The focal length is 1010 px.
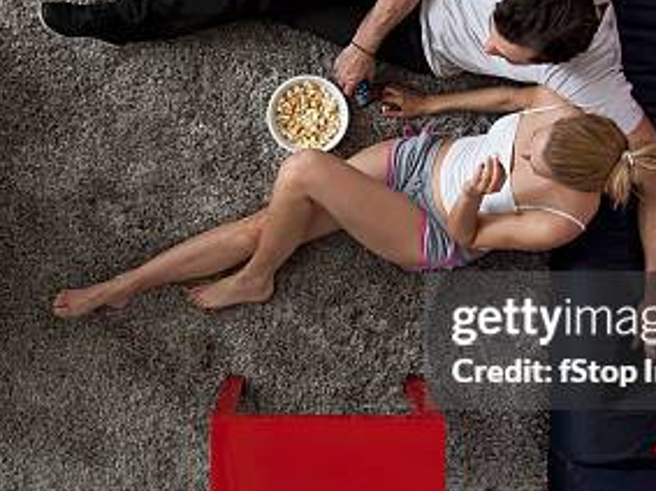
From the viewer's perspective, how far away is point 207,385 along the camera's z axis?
2770mm

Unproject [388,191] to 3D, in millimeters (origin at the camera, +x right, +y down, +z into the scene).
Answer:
(147, -135, 2489)

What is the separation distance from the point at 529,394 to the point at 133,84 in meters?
1.37

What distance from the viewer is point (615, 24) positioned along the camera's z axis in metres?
2.32

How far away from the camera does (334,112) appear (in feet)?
8.74

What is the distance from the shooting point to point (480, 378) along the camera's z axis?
2.80 m

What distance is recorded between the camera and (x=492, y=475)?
9.20 ft

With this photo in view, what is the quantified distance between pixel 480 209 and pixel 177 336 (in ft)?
2.98

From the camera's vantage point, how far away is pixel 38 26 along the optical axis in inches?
106

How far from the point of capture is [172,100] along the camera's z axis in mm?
2705

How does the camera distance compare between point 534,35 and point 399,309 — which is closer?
point 534,35

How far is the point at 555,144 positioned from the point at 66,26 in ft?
4.29

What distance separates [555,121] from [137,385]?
51.8 inches

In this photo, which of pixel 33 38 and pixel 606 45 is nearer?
pixel 606 45

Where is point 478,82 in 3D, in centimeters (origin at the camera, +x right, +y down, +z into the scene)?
(41, -44, 272)

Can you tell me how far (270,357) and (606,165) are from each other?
3.50 ft

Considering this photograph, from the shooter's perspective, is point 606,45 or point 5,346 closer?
point 606,45

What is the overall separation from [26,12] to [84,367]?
3.19 ft

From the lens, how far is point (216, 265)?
8.80 ft

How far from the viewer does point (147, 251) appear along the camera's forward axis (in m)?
2.74

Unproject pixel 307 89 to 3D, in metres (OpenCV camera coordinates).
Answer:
(-0.06, -0.41, 2.66)
